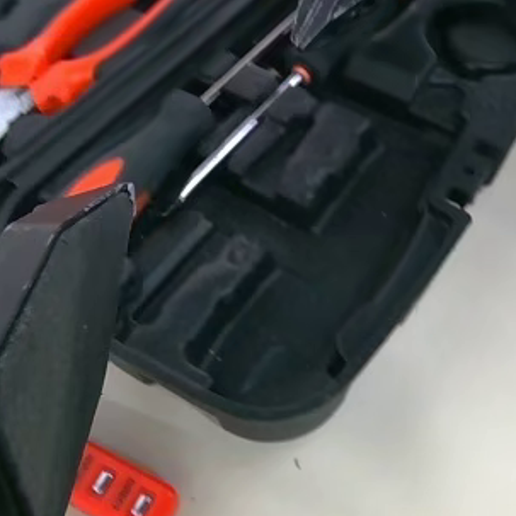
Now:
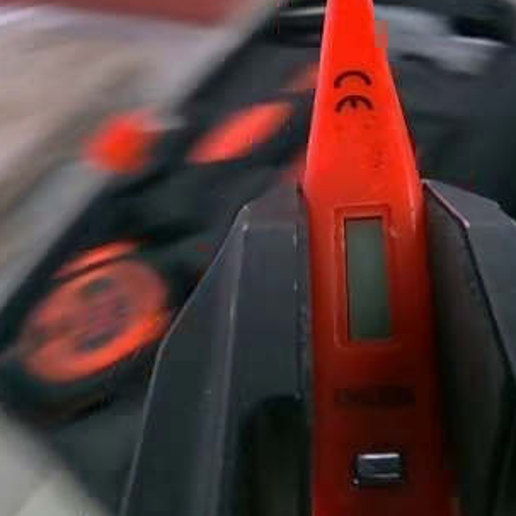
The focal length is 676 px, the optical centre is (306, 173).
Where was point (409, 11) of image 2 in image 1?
out of view
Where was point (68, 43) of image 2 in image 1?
out of view
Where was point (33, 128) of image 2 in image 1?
out of view
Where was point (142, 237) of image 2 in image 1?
out of view
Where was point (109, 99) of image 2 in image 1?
out of view
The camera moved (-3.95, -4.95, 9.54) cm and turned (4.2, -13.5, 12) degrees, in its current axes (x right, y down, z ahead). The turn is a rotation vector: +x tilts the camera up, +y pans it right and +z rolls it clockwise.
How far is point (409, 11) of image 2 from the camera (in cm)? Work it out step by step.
In image 1: out of view, so can't triangulate
Estimated depth: about 32.3 cm
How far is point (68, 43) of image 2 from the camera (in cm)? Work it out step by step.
In image 1: out of view, so can't triangulate
Estimated depth: about 40.9 cm
